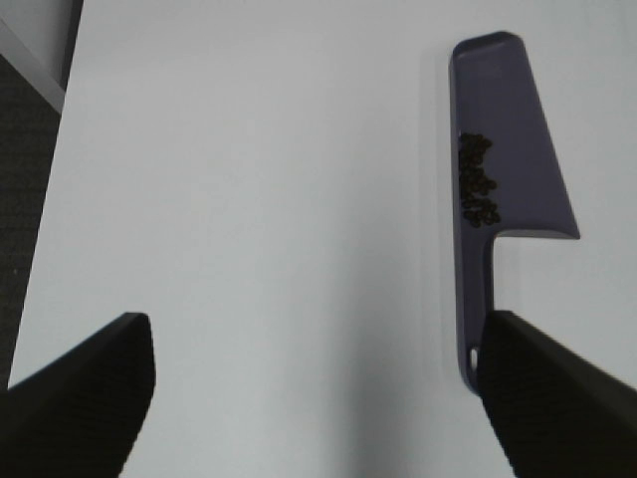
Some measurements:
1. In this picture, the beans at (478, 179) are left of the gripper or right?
right
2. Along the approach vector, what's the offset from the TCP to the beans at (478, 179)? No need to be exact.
354 mm
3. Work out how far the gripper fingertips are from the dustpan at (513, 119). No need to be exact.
441 mm
